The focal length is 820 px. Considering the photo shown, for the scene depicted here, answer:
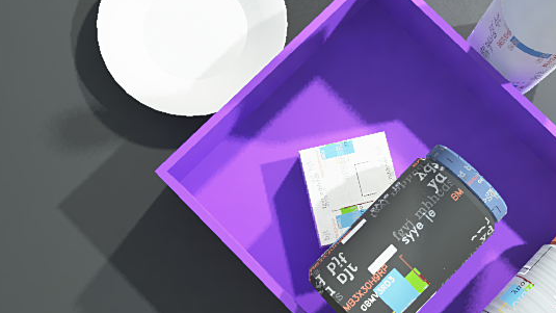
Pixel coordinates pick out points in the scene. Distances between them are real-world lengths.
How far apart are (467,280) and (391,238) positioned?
139mm

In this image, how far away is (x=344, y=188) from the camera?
705mm

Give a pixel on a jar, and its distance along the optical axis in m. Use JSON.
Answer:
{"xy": [407, 244], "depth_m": 0.614}

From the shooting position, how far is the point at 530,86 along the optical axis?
0.71 m

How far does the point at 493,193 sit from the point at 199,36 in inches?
12.13

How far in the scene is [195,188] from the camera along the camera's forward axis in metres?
0.74

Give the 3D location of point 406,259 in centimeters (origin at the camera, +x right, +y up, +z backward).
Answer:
(9.7, -7.7, -61.4)

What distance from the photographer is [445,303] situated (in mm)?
718

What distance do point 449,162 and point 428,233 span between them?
5.8 cm

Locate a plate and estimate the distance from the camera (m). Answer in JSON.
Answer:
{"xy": [190, 23], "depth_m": 0.762}

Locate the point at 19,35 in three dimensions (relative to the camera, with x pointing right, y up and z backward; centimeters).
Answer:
(-23.8, 11.1, -76.8)

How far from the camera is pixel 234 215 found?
2.409 ft

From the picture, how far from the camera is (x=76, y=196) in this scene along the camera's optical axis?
0.74m

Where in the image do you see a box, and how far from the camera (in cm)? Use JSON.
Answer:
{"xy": [345, 182], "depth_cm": 70.6}

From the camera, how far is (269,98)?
0.75 m

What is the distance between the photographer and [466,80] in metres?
0.73
